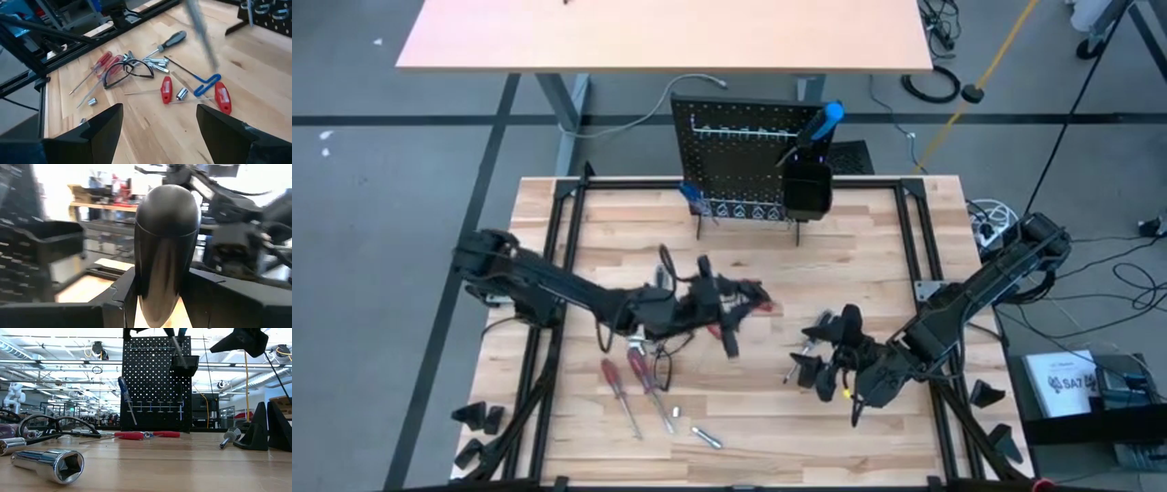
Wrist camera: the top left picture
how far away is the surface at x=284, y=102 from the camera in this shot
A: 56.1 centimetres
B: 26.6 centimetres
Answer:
B: 26.6 centimetres
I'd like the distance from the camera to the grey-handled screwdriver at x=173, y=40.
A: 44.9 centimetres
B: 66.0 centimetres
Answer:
A: 44.9 centimetres
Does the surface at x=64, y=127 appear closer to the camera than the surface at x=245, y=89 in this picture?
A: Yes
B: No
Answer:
B: No
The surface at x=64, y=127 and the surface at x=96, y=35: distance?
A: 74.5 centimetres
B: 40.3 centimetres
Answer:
B: 40.3 centimetres
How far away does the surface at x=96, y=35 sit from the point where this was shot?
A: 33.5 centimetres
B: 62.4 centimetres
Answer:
B: 62.4 centimetres
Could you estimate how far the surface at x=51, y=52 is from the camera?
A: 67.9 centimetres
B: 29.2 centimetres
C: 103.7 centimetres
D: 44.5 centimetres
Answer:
A: 67.9 centimetres
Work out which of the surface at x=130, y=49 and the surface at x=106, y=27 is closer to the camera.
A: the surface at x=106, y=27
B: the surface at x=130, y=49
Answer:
B: the surface at x=130, y=49
